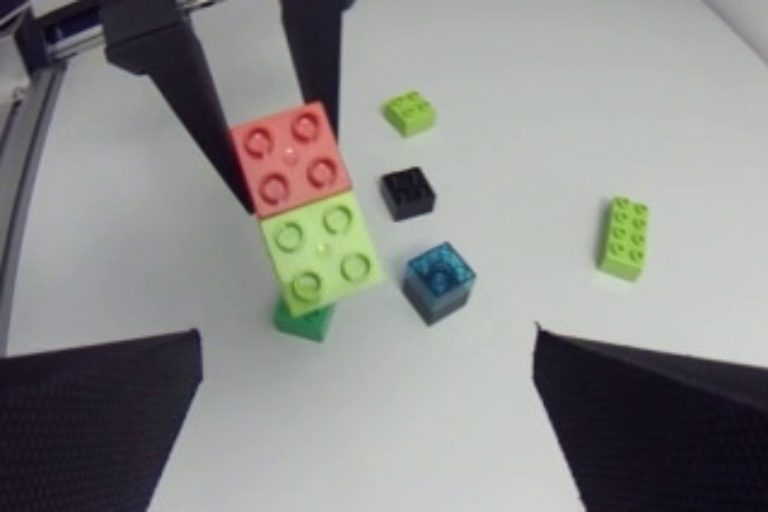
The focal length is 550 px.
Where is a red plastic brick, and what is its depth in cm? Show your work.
Location: (286, 143)
Endpoints: (245, 174), (334, 144)
Apparent size = √((334 - 245)² + (174 - 144)²) = 94 px
Real size ≈ 3.0 cm
Distance from the camera = focal length × real size / apparent size = 550 × 3.0 / 94 = 17.6 cm
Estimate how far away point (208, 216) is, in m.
0.401
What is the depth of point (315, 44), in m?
0.188
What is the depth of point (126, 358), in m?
0.077
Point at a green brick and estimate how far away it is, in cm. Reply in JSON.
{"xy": [624, 245], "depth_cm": 37.4}
